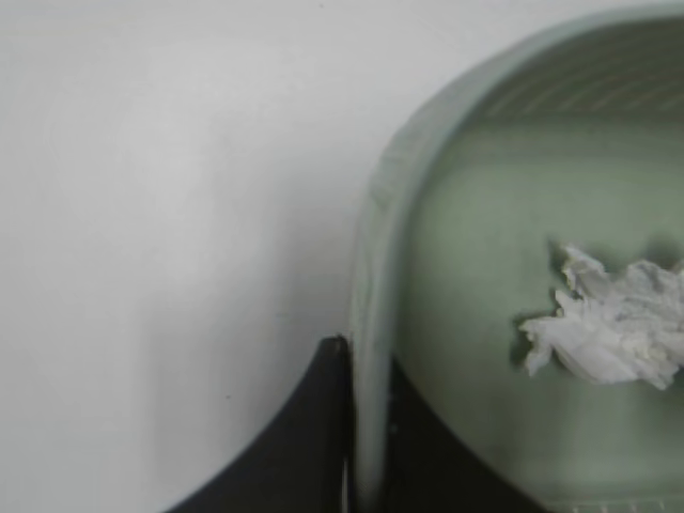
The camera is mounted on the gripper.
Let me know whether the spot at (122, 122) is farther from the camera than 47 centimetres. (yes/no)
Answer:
no
